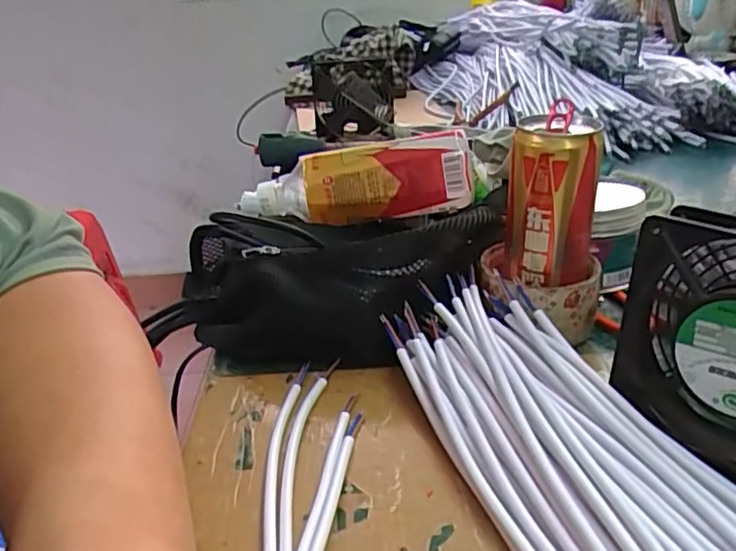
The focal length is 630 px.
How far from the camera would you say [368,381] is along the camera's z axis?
40.5 cm

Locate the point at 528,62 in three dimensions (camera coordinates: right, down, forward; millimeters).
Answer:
(259, -345, 1017)

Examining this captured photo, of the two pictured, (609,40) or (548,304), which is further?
(609,40)

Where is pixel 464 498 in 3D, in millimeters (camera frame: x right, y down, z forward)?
(48, 112, 314)

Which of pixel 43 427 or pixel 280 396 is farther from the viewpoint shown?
pixel 280 396

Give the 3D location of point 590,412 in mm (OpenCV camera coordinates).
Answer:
(115, 71, 327)

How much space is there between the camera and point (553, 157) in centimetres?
38.8

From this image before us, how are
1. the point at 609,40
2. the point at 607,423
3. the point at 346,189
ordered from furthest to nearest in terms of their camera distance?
the point at 609,40 > the point at 346,189 > the point at 607,423

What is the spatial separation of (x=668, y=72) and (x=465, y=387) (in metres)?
0.84

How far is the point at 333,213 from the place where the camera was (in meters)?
0.53

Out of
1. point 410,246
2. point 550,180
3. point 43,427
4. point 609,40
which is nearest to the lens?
point 43,427

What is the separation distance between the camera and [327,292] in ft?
1.37

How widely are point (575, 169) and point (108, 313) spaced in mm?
284

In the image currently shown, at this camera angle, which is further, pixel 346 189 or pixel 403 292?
pixel 346 189

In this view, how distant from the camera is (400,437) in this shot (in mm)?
360

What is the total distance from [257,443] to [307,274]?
125 mm

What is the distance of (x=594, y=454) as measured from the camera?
0.990ft

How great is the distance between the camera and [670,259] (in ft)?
1.09

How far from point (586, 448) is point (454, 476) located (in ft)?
0.22

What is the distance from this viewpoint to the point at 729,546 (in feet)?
0.85

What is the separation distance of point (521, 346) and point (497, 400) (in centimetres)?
4.9

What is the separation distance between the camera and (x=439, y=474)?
1.086ft

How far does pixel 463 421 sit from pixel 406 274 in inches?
4.89
